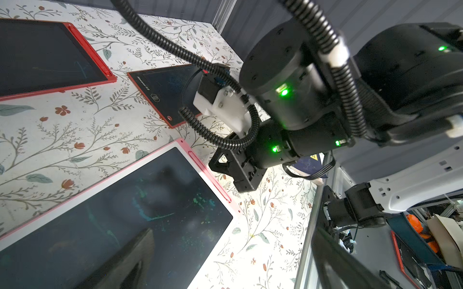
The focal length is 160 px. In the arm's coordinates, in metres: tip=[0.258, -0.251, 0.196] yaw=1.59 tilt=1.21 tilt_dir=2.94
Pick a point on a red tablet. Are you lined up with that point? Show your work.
Red tablet: at (50, 60)
Spot straight below the gripper: (164, 263)
Error right in the image ≈ -0.243 m
Error up in the image ≈ 0.246 m
Image right, in the arm's axes = (cos(yaw), sin(yaw)) = (cos(1.59), sin(1.59)) = (-0.019, 1.000)
Image up, in the arm's axes = (-sin(yaw), cos(yaw)) = (-1.000, -0.019)
Move = error right * image right + error up * image up = -0.243 * (-0.019, 1.000) + 0.246 * (-1.000, -0.019) = (-0.241, -0.248) m
Target = tip + move = (0.258, -0.251) + (-0.241, -0.248) = (0.017, -0.499) m
Length of the move = sqrt((-0.241)^2 + (-0.248)^2) = 0.346 m
Lined up (within 0.02 m)? 0.346 >= 0.02, so no
